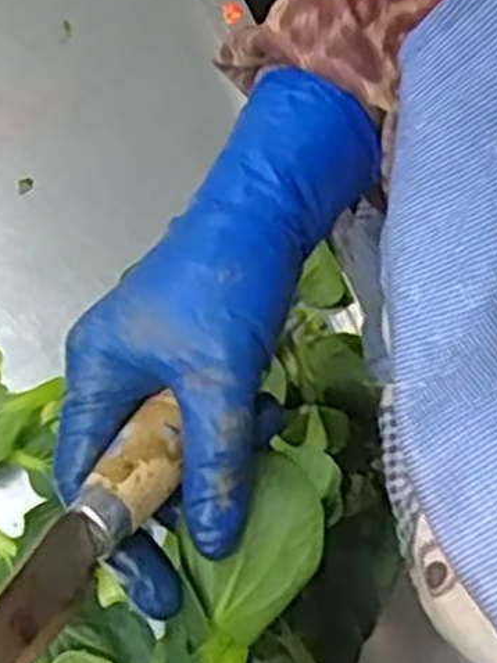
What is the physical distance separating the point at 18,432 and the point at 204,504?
0.176 meters

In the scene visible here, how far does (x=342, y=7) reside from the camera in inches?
13.05

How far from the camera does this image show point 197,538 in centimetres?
29.2

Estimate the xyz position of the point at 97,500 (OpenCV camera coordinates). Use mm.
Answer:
(-44, 47, 281)

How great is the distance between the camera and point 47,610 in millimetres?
265

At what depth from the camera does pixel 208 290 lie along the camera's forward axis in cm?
29.9

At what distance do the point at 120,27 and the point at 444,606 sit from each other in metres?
0.386

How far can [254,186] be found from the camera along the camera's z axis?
12.53 inches

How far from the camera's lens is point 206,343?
29.4 cm

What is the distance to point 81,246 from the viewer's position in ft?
1.632

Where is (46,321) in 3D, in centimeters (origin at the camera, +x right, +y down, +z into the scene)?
(-10.1, -0.5, 47.6)

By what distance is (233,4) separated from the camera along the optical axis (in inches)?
21.69

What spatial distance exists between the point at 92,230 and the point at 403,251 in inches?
10.30

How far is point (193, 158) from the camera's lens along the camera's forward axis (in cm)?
52.4

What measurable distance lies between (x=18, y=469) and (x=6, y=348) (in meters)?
0.061

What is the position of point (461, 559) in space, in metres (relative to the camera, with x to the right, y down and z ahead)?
(0.056, 0.060, 0.284)
